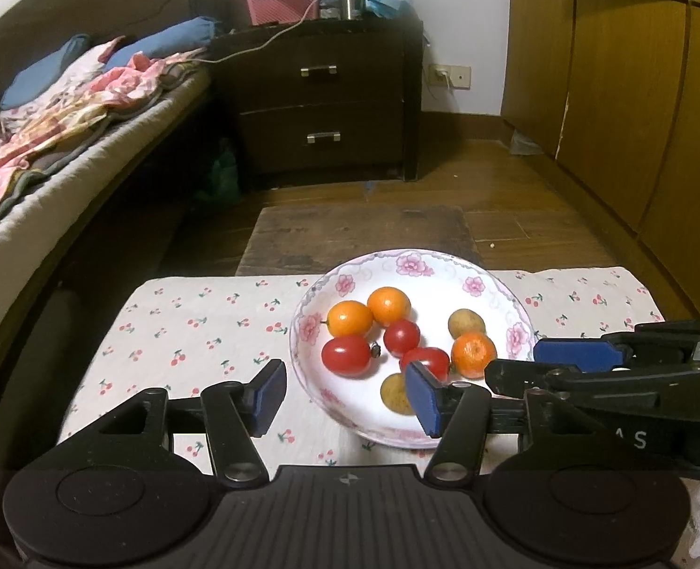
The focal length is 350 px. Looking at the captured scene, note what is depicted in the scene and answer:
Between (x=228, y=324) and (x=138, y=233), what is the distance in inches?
11.36

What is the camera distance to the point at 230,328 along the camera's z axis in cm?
30.4

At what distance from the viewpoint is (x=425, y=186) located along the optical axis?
1.023 metres

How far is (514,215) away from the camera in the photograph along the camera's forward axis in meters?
0.899

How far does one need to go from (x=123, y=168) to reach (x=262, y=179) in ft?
1.965

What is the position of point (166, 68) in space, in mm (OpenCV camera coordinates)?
(-403, -477, 583)

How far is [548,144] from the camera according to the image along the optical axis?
3.119 feet

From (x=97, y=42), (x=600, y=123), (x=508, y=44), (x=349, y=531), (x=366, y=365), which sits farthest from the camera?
(x=508, y=44)

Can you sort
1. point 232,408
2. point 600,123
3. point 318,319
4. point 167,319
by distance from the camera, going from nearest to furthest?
1. point 232,408
2. point 318,319
3. point 167,319
4. point 600,123

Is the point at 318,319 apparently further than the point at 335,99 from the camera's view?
No

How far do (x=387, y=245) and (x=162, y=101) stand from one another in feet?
1.700

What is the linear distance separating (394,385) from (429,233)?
0.244m

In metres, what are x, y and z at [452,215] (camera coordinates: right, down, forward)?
(0.135, -0.091, 0.443)

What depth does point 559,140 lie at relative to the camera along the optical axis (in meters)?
0.883

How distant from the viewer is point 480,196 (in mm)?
978

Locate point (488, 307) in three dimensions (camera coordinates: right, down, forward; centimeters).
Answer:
(11.9, 1.9, 28.4)

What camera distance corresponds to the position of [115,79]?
490 millimetres

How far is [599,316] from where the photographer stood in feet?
0.926

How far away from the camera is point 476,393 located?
0.096m

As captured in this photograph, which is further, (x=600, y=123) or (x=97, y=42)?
(x=97, y=42)

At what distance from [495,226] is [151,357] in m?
0.843

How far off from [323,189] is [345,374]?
85.0 cm
